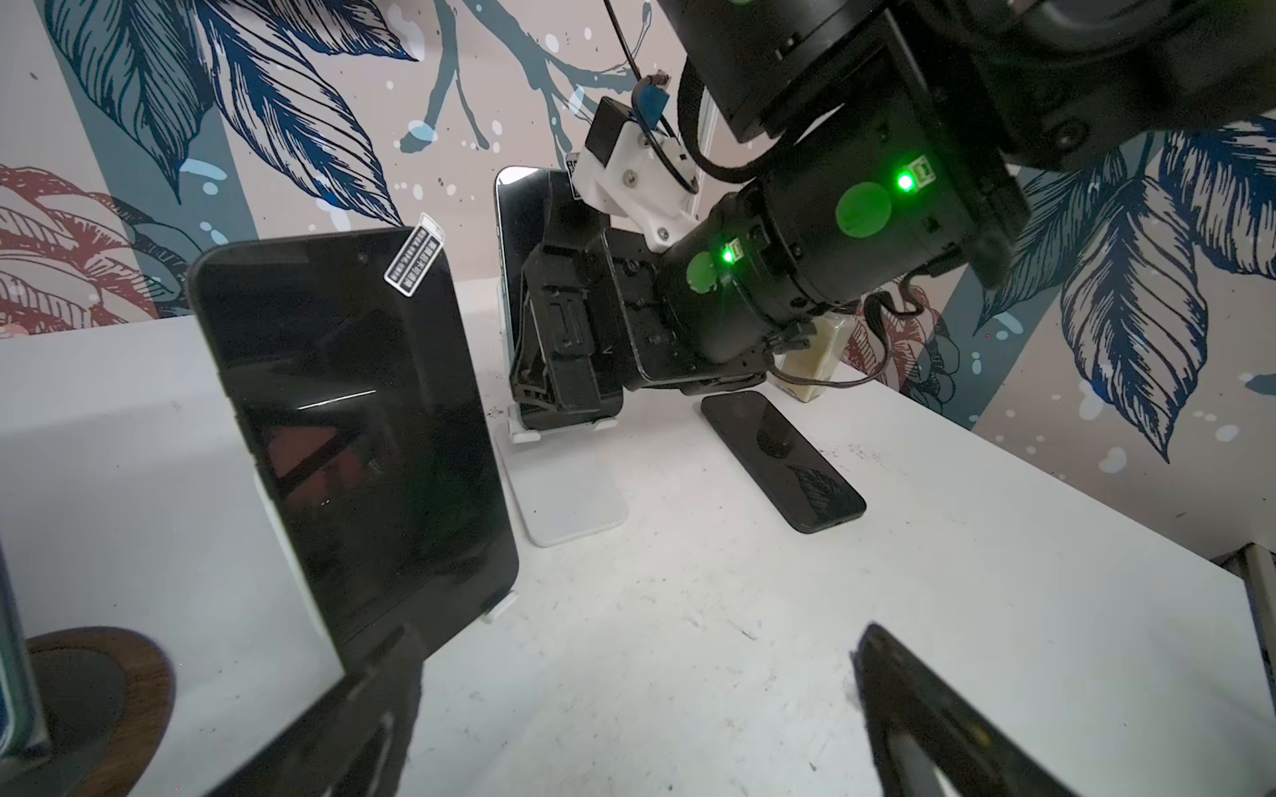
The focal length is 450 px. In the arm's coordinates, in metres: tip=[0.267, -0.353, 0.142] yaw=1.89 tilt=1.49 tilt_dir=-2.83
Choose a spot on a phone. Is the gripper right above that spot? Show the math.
Phone: pixel (804, 485)
Going straight down, the gripper lands: below the image
Gap right in the image ≈ 0.158 m
Gap up in the image ≈ 0.206 m
Image right, in the arm's axes = (cos(yaw), sin(yaw)) = (cos(1.89), sin(1.89)) = (-0.314, 0.949)
Image up, in the arm's axes = (-sin(yaw), cos(yaw)) = (-0.949, -0.314)
Move = gap right · image right + gap up · image up = 0.158 · (-0.314, 0.949) + 0.206 · (-0.949, -0.314) = (-0.245, 0.085) m
New position = tip + move = (0.267, -0.353) + (-0.245, 0.085) = (0.022, -0.268) m
Length of the move = √((-0.245)² + 0.085²) = 0.259 m
Lined up (within 0.02 m)? 0.259 ≥ 0.02, so no
